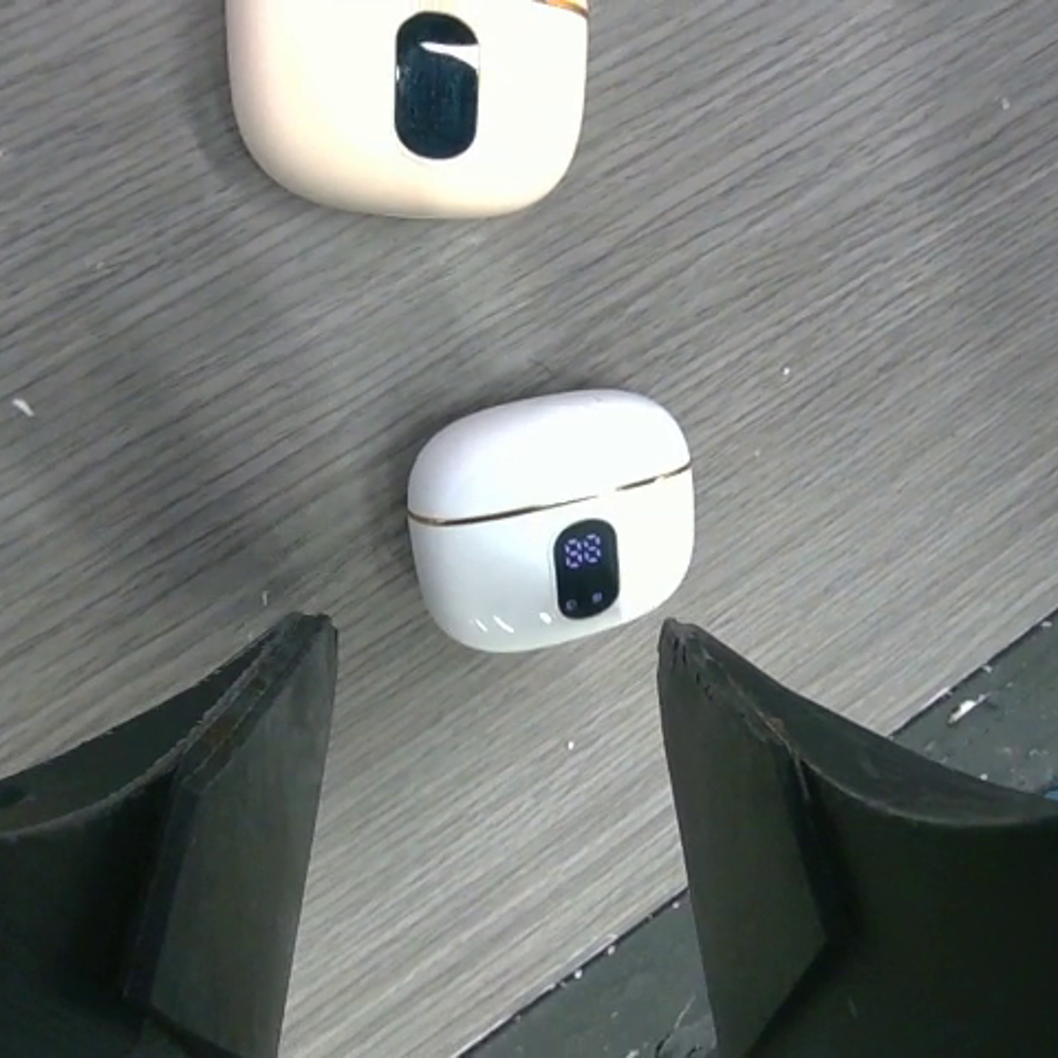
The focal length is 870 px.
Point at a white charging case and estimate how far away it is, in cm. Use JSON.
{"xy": [549, 505], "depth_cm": 14.5}
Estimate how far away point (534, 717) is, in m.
0.184
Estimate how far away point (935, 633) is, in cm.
22.3
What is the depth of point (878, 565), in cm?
20.9
